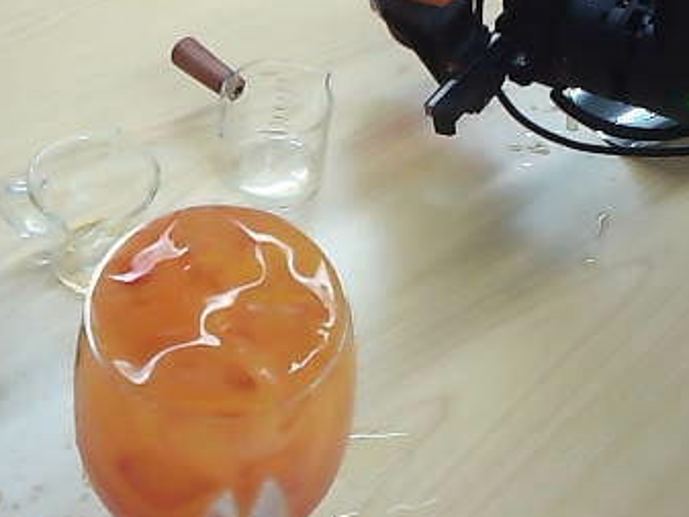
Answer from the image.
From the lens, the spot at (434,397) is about 45.0 cm away.
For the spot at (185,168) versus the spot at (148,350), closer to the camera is the spot at (148,350).
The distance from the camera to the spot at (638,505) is 43.0 cm.
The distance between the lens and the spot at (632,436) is 45.1 cm.
